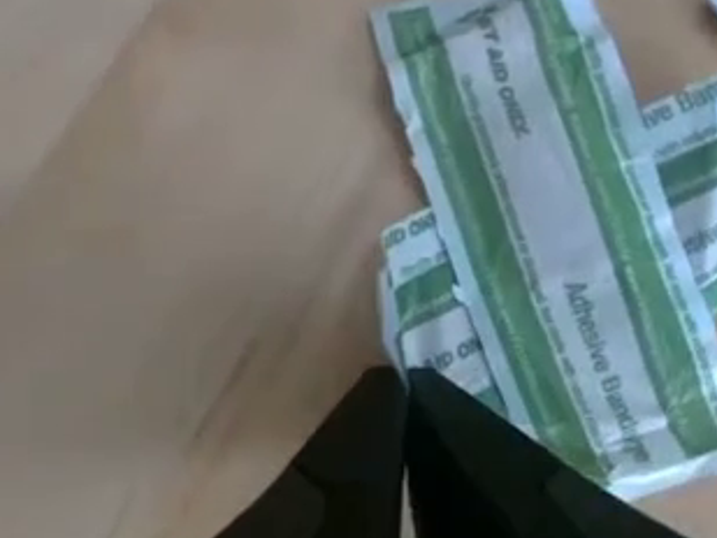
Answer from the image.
The spot at (351, 66) is how far from the green-striped adhesive bandage packet near (569, 246)? -> 0.044 m
The spot at (646, 68) — depth? -> 0.127 m
Does the gap between the lens and the green-striped adhesive bandage packet near (569, 246) exceed 0.057 m? True or false? -> true
how far the spot at (265, 5) from the spot at (646, 68) -> 0.064 m
How far from the camera would you say the spot at (265, 5) is? -> 0.117 m
What's the length of the vector from the spot at (646, 420) to the spot at (377, 379)? -> 0.047 m
